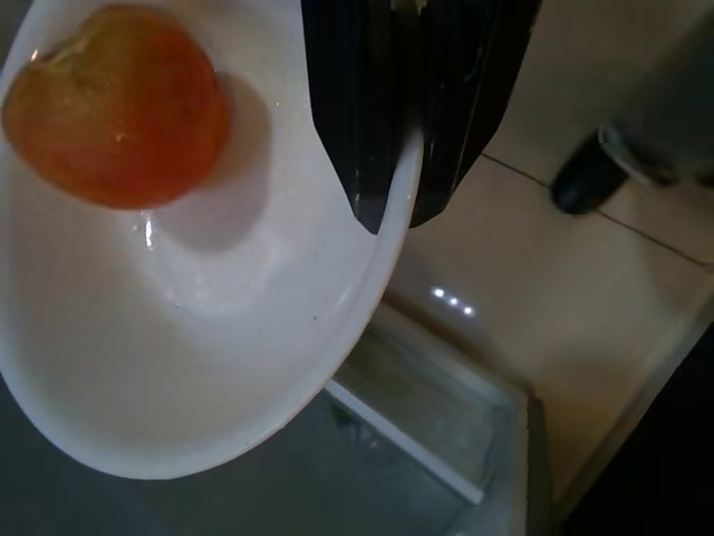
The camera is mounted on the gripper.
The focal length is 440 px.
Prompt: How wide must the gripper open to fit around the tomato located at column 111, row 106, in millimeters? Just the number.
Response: 56

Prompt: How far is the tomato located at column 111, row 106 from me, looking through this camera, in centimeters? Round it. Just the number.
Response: 11

